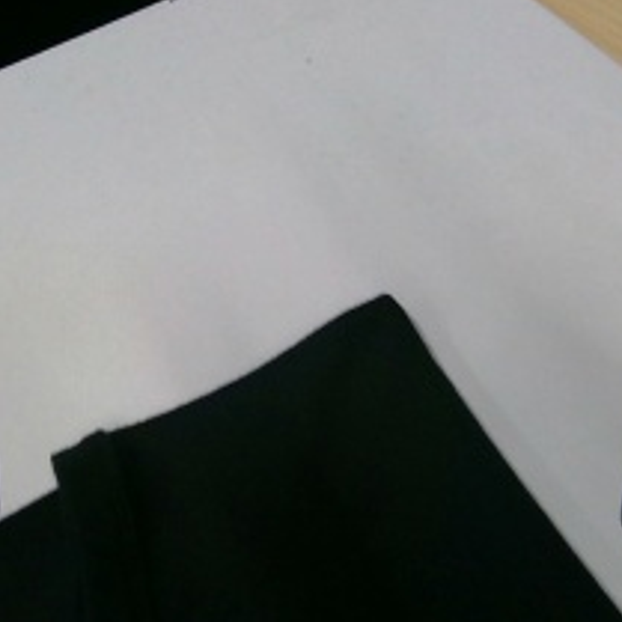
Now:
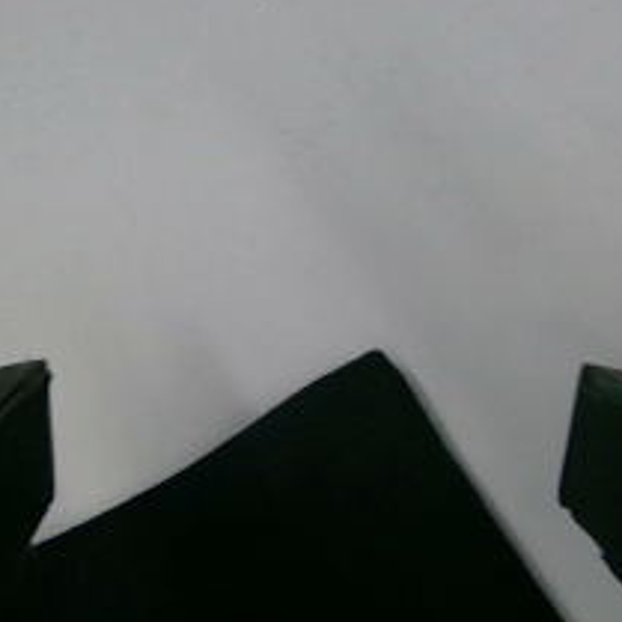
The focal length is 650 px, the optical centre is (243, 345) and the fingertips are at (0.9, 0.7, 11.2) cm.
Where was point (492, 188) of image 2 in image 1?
[471, 197]
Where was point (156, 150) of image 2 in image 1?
[229, 166]
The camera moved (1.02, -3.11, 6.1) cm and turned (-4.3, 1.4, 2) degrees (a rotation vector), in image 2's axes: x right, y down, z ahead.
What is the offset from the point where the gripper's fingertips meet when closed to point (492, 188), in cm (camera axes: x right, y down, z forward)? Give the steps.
Match in image 1: (471, 197)
Lens distortion: small
With the camera's turn undone = (471, 197) rotated by (4.3, -1.4, -2) degrees = (452, 138)
Parallax in y = 138 - 188 = -50 px
Pixels from centre = 138 - 345 = -207 px
Depth = (focal length × move down - pixels from centre × move ahead) / parallax = (650 × (-3.11) - (-207) × 6.1) / (-50) = (-2021.5 - (-1262.7)) / (-50) = -758.8 / (-50) = 15.2 cm
Right of the camera = (x - centre x) × depth / focal length = (492 - 243) × 15.2 / 650 = 5.8 cm
Down from the camera = (y - centre y) × depth / focal length = (188 - 345) × 15.2 / 650 = -3.7 cm
Offset = (right, down, depth) - fingertips = (5.8, -3.7, 15.2) - (0.9, 0.7, 11.2) = (4.9, -4.4, 4.0) cm
Would closing now pinch that exact spot? no
